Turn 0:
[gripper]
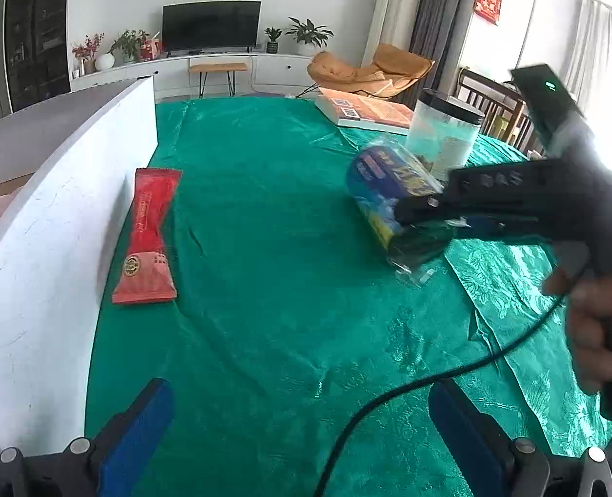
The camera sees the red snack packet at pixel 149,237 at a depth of 0.188 m.
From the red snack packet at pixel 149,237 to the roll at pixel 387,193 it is 0.176 m.
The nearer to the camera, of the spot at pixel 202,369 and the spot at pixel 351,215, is the spot at pixel 202,369.
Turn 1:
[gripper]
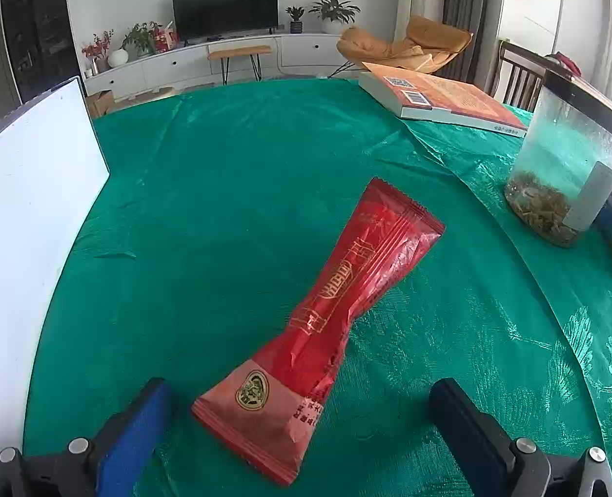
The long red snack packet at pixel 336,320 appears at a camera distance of 0.104 m.
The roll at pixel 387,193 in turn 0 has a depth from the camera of 0.224 m.
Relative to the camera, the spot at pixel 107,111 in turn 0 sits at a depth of 0.166 m.
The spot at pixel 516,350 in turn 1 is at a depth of 0.121 m.
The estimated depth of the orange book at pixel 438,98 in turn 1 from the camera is 0.304 m.
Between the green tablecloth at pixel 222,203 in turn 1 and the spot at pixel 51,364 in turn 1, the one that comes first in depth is the spot at pixel 51,364 in turn 1.
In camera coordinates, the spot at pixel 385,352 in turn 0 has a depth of 0.178 m.
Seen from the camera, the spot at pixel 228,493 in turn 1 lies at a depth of 0.080 m.
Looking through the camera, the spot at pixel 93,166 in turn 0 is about 0.154 m away.
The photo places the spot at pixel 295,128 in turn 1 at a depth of 0.237 m.
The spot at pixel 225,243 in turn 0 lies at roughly 0.230 m from the camera.
